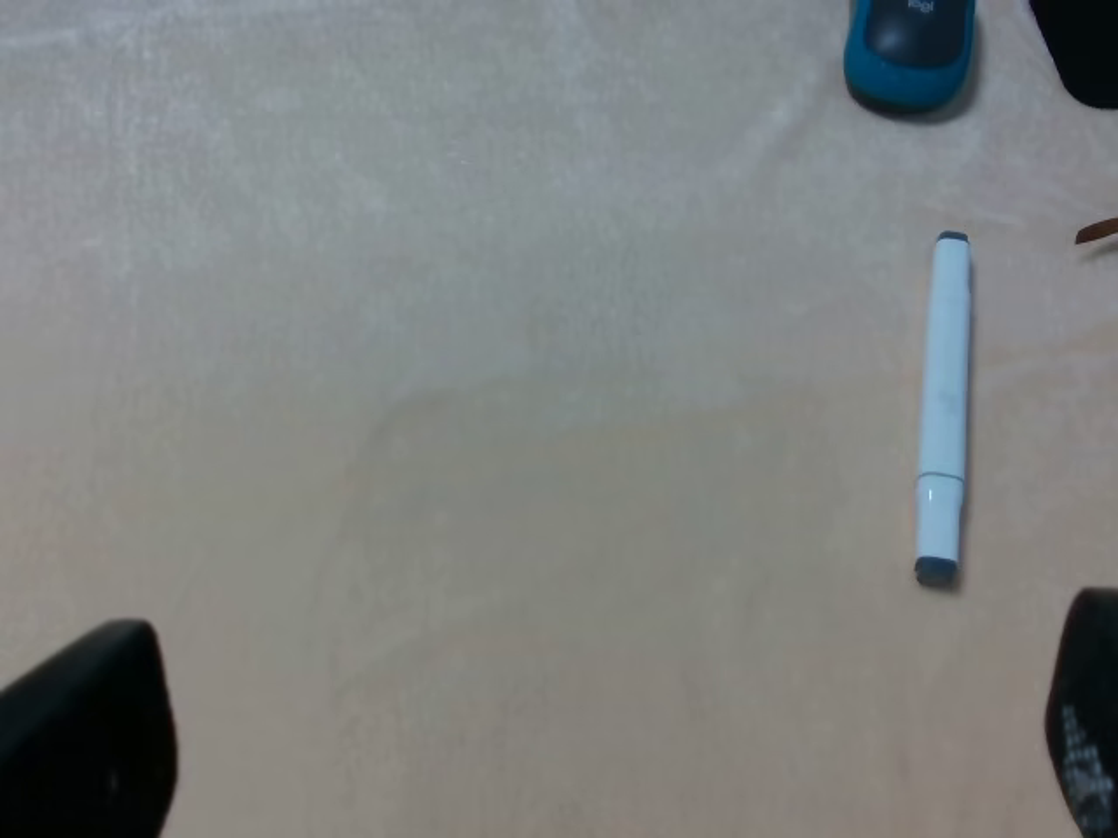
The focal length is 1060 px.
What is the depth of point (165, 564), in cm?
37.6
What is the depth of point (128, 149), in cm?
47.7
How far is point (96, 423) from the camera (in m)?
0.41
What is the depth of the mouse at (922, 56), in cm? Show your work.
Actual size ≈ 5.4 cm
Opposite edges: (844, 56), (970, 56)
Apparent size = 970 − 844 = 126 px
Distance = focal length × actual size ÷ apparent size = 1060 × 5.4 ÷ 126 = 45.4 cm
